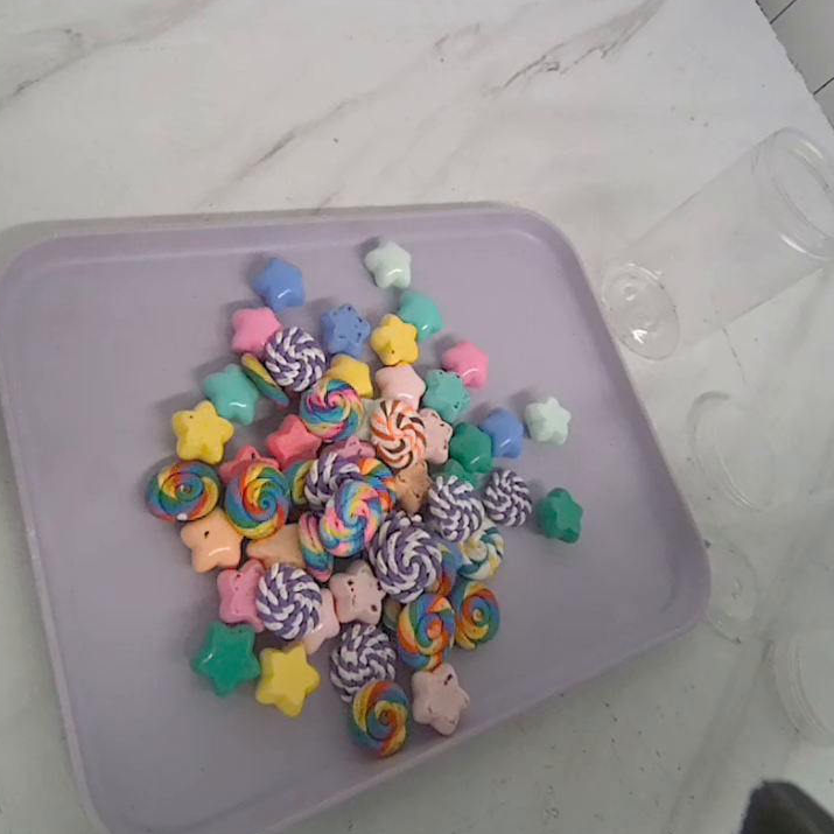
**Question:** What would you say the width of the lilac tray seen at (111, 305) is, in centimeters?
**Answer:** roughly 22.1 cm

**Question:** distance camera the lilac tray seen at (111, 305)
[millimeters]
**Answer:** roughly 313 mm

